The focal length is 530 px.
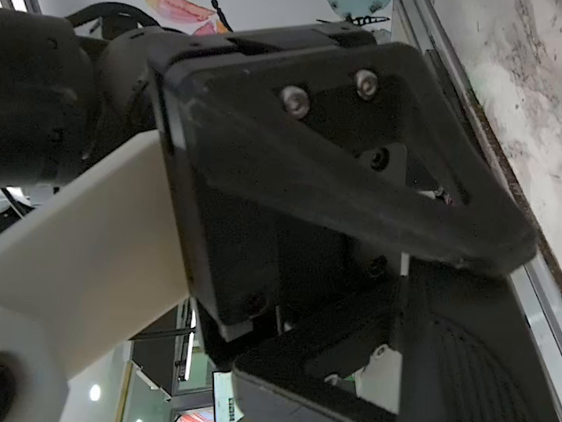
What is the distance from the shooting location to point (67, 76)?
201 millimetres

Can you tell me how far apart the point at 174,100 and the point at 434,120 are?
5.8cm

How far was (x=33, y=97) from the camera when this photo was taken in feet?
0.638

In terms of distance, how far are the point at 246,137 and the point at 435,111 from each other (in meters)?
0.045

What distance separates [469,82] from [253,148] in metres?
0.304

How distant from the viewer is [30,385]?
12.9 centimetres

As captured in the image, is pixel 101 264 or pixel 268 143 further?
pixel 101 264

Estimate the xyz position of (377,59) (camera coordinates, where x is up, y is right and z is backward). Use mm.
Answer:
(36, 25, -134)

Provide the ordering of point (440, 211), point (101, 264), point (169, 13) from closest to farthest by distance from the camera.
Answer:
1. point (440, 211)
2. point (101, 264)
3. point (169, 13)

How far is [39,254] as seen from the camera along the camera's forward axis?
14.1 centimetres

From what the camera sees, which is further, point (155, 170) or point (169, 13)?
point (169, 13)

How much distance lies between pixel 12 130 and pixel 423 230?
0.458ft

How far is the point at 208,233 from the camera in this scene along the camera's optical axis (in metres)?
0.148

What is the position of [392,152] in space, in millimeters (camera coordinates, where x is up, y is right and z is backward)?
(14, 29, -137)

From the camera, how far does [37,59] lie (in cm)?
20.0

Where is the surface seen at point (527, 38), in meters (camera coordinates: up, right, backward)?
(0.091, 0.135, -0.270)

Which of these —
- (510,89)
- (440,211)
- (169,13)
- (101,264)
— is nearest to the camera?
(440,211)

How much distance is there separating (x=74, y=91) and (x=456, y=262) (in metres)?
0.148

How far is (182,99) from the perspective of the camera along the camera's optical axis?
127 millimetres

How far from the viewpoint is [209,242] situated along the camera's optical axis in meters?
0.149

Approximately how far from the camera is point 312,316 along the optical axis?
0.174 m

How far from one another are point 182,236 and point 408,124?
0.236 feet

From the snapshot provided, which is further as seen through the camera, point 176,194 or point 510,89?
point 510,89
